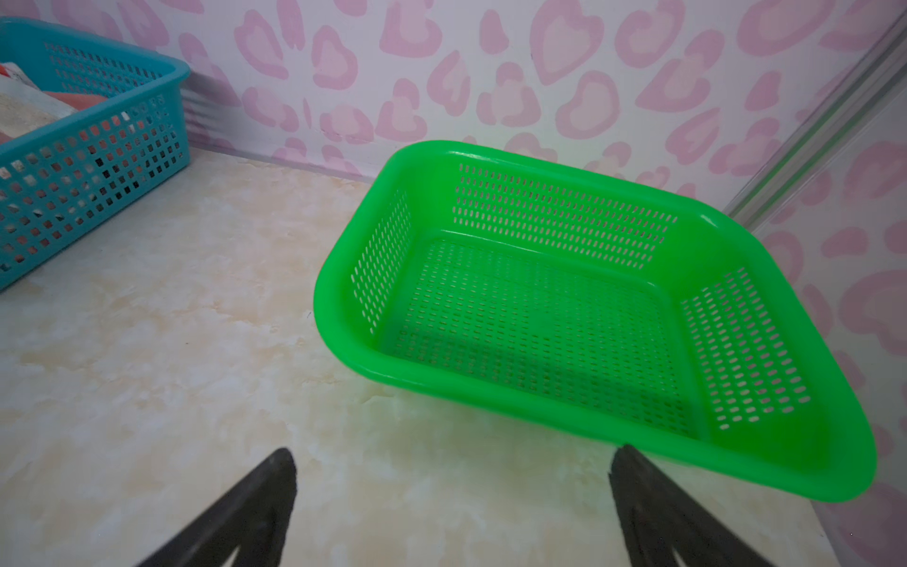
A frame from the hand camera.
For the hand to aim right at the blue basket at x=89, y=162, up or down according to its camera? up
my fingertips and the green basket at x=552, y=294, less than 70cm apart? yep
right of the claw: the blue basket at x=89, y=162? nope
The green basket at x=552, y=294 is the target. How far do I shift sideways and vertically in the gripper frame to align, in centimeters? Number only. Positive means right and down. (11.9, 8.5)
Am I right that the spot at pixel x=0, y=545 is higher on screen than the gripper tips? nope
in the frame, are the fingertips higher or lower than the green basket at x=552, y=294 lower
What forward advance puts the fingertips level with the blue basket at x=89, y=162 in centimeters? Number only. 26.3
